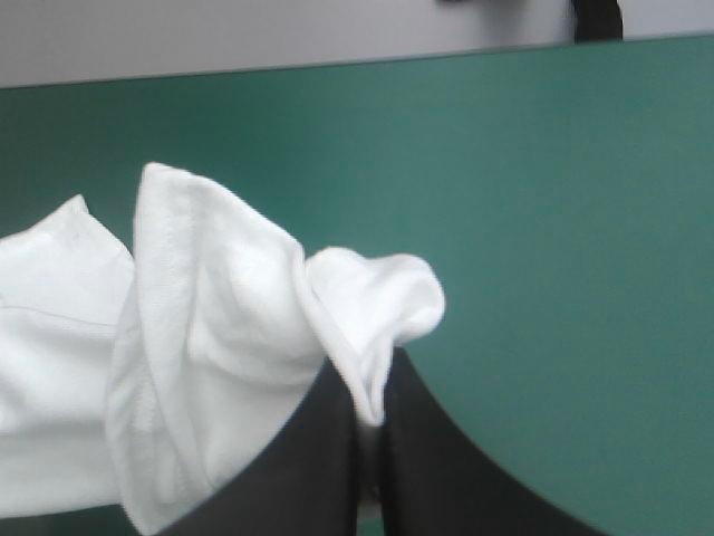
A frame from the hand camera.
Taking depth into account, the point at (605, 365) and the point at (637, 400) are 1.2 in apart.
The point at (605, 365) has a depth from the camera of 16.0 in.
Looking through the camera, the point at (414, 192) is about 18.6 in away.
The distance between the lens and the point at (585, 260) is 17.1 in.
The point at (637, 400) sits 15.6 in from the camera.
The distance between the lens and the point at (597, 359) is 16.1 in.
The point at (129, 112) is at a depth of 21.4 in.
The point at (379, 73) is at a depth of 20.4 in.
